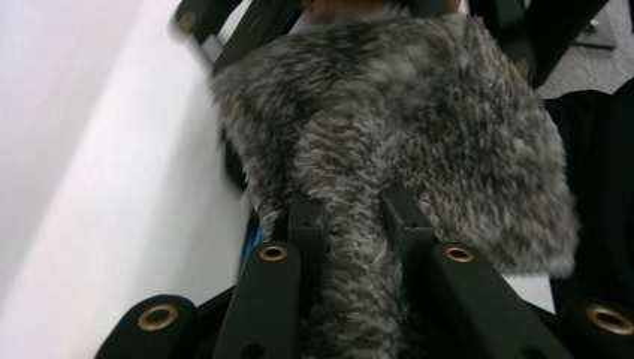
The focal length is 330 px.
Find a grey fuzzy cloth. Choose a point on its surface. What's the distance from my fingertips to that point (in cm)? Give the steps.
Where the fingertips would meet: at (345, 201), depth ≈ 11.4 cm
Grey fuzzy cloth: at (368, 105), depth ≈ 8.9 cm
Forward = object depth − fingertip depth = 8.9 − 11.4 = -2.5 cm
Right of the fingertips ≈ 0.4 cm
Down from the fingertips ≈ -2.8 cm
Total distance = √(forward² + right² + down²) = √((-2.5)² + 0.4² + (-2.8)²) = 3.8 cm
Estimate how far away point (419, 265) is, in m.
0.08
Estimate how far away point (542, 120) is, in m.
0.08
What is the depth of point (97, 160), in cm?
16.2
